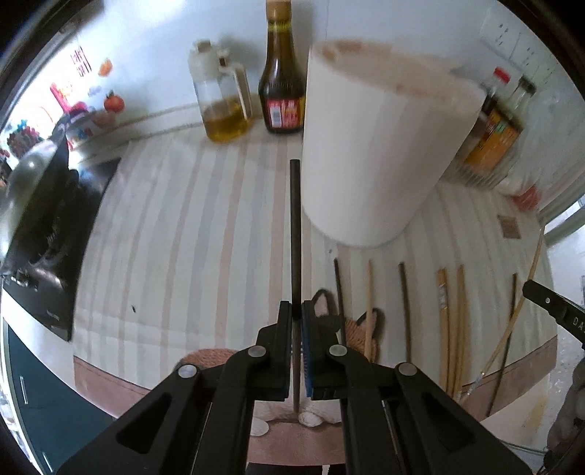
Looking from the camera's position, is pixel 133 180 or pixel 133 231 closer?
pixel 133 231

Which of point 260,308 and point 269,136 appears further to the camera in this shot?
point 269,136

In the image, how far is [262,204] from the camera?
1.006 ft

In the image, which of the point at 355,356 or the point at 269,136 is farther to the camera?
the point at 269,136

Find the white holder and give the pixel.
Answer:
(372,145)

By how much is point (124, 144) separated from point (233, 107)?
0.321 metres

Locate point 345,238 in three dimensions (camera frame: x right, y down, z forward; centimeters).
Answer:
(6.2, -1.2, 26.9)

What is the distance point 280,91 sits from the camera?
0.280 metres

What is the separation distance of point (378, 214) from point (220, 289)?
0.669ft

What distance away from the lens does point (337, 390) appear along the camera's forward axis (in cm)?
6.7

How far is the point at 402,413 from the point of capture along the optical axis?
0.053m

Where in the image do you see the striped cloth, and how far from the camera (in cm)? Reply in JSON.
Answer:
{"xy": [182, 219], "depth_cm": 30.3}

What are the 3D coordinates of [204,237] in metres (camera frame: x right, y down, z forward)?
(-0.124, -0.015, 0.291)

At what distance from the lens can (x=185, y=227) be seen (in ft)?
0.976

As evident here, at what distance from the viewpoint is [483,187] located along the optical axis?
320mm

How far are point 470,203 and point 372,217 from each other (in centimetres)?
25.5

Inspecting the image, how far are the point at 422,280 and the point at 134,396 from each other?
0.436m

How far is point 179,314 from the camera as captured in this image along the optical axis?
10.00 inches

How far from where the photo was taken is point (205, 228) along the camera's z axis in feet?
0.971
